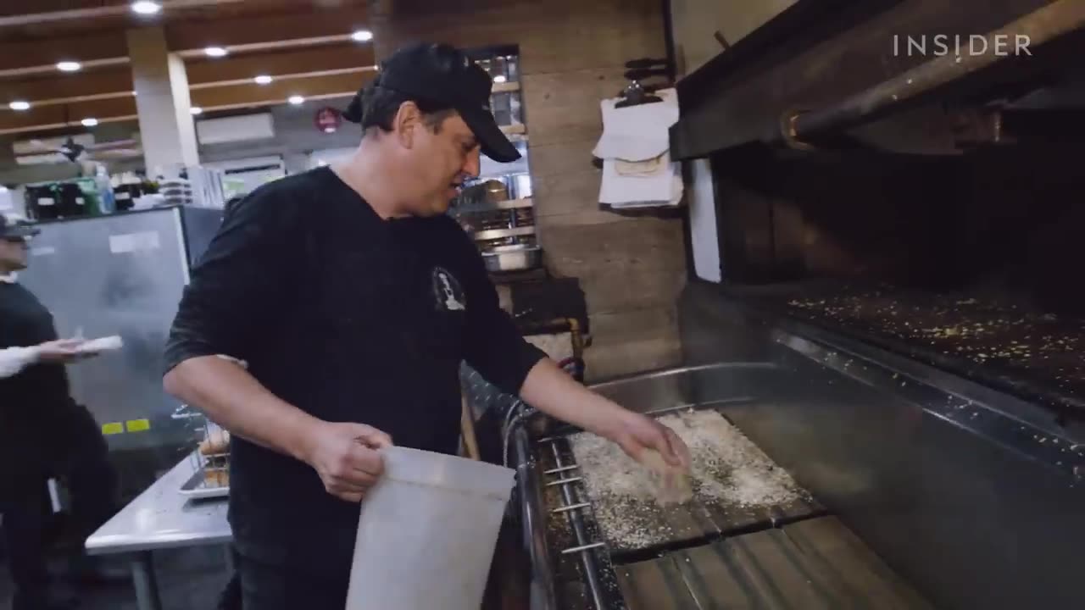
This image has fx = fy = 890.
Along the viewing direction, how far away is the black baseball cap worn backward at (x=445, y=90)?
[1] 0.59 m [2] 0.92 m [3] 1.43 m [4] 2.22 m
3

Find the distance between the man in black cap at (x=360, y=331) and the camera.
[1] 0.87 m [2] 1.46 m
2

